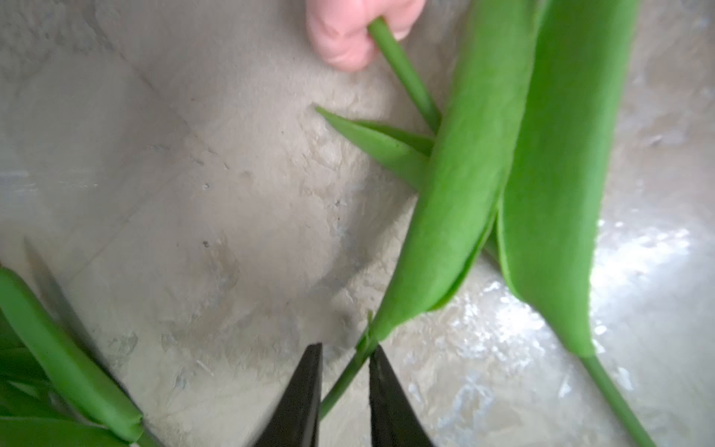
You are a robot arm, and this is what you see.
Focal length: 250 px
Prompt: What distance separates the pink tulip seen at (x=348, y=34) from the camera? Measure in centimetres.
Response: 7.1

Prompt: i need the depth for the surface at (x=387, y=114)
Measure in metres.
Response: 0.088

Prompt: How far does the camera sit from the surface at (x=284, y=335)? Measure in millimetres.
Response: 116

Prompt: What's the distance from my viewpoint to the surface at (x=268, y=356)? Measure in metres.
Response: 0.120

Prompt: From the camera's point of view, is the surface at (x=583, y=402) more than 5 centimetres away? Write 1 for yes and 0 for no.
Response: 1

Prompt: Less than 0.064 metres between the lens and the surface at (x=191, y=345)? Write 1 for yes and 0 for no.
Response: 0

